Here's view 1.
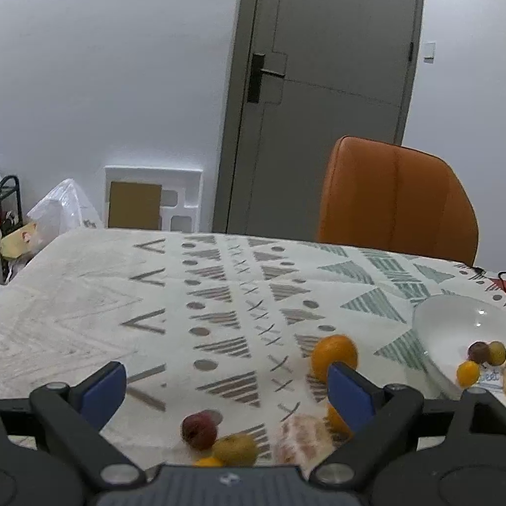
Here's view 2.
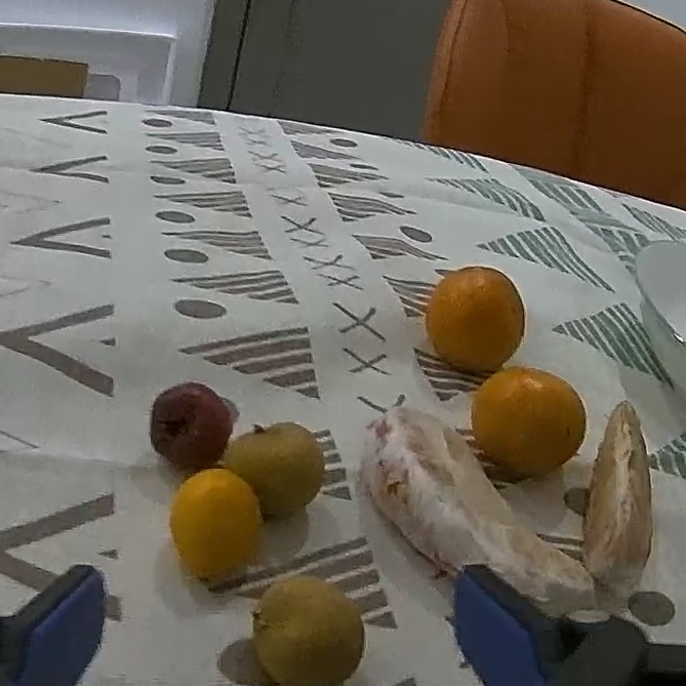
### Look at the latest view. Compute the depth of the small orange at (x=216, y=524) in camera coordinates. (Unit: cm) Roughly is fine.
19

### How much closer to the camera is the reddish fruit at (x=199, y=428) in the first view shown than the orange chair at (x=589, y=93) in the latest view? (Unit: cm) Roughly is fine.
57

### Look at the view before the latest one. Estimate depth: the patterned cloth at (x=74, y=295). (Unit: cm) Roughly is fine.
36

